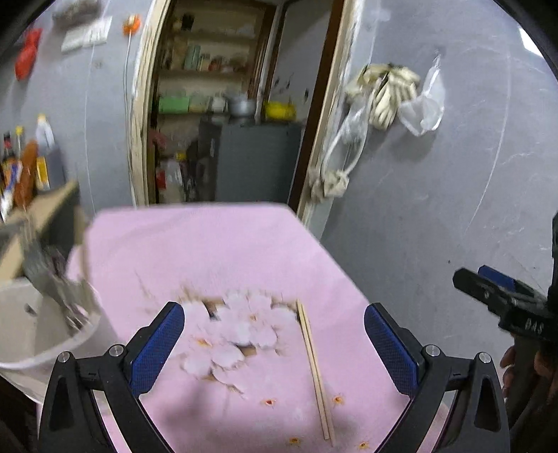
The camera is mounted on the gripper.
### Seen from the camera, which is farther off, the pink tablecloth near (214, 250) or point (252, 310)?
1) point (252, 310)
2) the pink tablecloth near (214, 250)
2

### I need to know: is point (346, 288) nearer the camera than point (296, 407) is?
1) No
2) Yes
1

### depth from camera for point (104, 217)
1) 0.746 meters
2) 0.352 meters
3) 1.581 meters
2

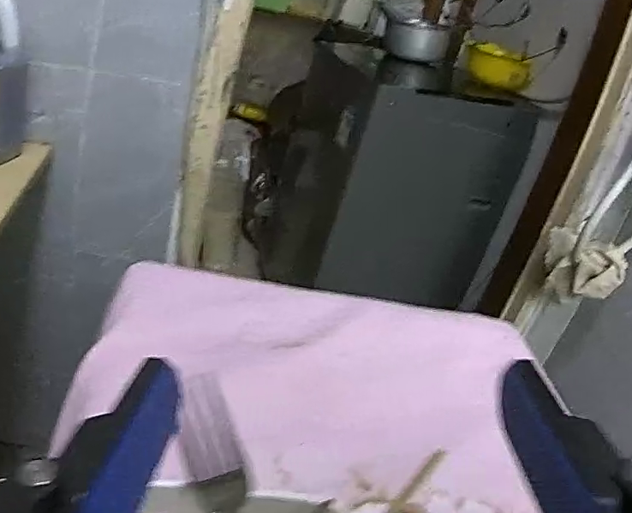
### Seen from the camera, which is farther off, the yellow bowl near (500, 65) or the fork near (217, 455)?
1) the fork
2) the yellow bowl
2

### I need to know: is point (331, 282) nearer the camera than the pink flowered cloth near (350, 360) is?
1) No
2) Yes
1

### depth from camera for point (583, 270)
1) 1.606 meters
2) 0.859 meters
2

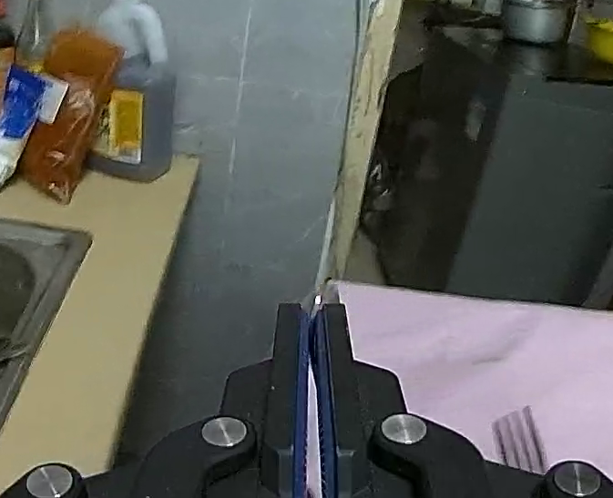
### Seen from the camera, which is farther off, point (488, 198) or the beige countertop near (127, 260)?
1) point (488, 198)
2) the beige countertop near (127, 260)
1

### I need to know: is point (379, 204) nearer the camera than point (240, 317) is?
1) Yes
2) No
2

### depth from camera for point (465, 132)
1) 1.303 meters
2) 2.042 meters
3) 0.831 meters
1

